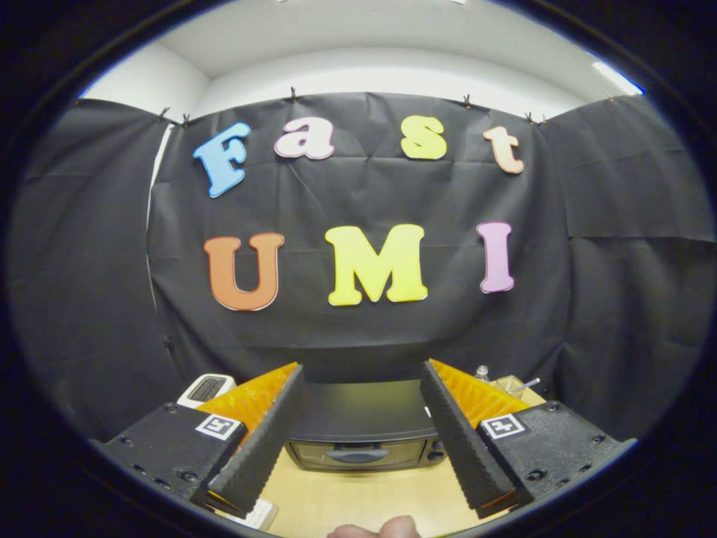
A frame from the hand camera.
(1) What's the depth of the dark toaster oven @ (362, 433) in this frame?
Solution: The dark toaster oven @ (362, 433) lies at roughly 13.4 inches from the camera.
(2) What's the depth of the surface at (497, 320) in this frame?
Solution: The surface at (497, 320) lies at roughly 33.0 inches from the camera.
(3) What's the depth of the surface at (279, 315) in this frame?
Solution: The surface at (279, 315) lies at roughly 31.3 inches from the camera.
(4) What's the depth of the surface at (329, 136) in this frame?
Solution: The surface at (329, 136) lies at roughly 33.0 inches from the camera.
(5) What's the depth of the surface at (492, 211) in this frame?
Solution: The surface at (492, 211) lies at roughly 34.4 inches from the camera.
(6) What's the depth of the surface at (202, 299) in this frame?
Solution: The surface at (202, 299) lies at roughly 30.2 inches from the camera.
